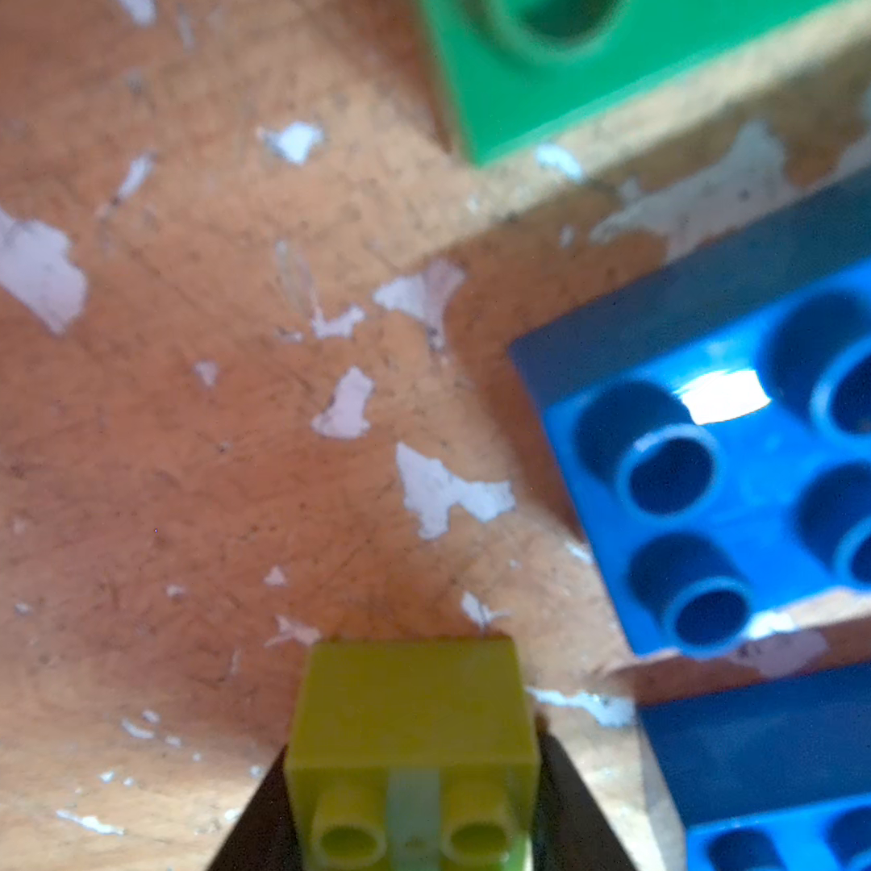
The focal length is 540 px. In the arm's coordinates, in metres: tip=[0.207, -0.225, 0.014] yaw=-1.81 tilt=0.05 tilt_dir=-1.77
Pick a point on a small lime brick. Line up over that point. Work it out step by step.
Small lime brick: at (409, 711)
Where the gripper would land: (420, 767)
Error right in the image ~ -0.001 m
Error up in the image ~ 0.026 m
Image right, in the arm's axes = (cos(yaw), sin(yaw)) = (cos(-1.81), sin(-1.81)) = (-0.237, -0.972)
Image up, in the arm's axes = (-sin(yaw), cos(yaw)) = (0.972, -0.237)
Move = error right * image right + error up * image up = -0.001 * (-0.237, -0.972) + 0.026 * (0.972, -0.237) = (0.026, -0.005) m
New position = tip + move = (0.207, -0.225) + (0.026, -0.005) = (0.233, -0.230) m
Length of the move = sqrt(0.026**2 + (-0.005)**2) = 0.026 m
Already lined up (within 0.02 m)? 0.026 >= 0.02, so no
